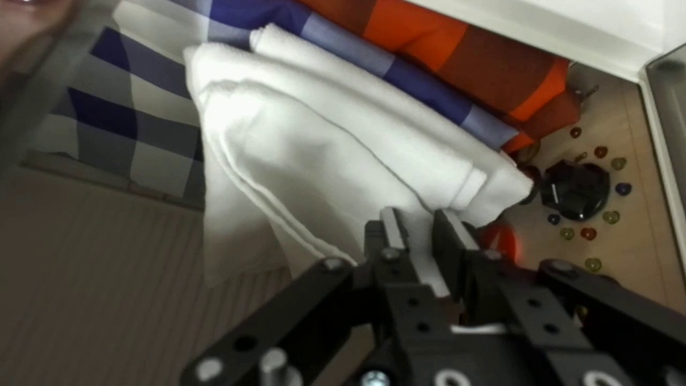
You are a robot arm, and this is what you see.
[INFO] nearest to cam (the spot at pixel (588, 176)|the spot at pixel (126, 304)): spot at pixel (588, 176)
[INFO] distance camera to the folded white towel at pixel (321, 145) (cm): 17.1
[INFO] real distance the folded white towel at pixel (321, 145) to the spot at pixel (280, 40) (cm): 5.3
[INFO] measured distance the spot at pixel (201, 198) to the spot at pixel (48, 292) (cm): 14.2
[INFO] the spot at pixel (280, 40) distance to camera (cm): 18.0
